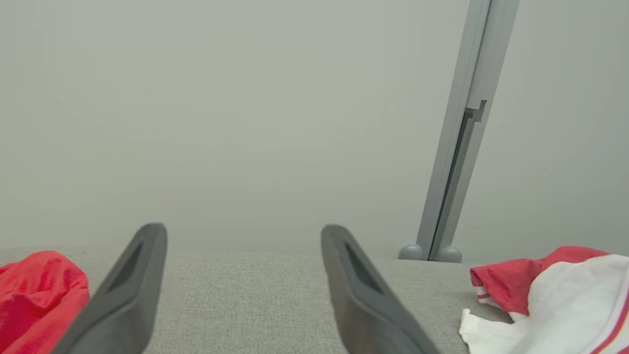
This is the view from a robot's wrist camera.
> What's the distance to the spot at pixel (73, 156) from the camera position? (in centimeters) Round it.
roughly 65 centimeters
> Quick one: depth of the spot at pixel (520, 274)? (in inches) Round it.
roughly 14 inches
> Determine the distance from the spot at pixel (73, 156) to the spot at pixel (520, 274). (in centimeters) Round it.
roughly 67 centimeters
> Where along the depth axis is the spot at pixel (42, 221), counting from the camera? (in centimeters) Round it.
roughly 69 centimeters
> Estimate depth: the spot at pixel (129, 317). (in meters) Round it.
roughly 0.07 meters
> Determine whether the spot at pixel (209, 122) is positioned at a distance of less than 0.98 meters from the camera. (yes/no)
yes
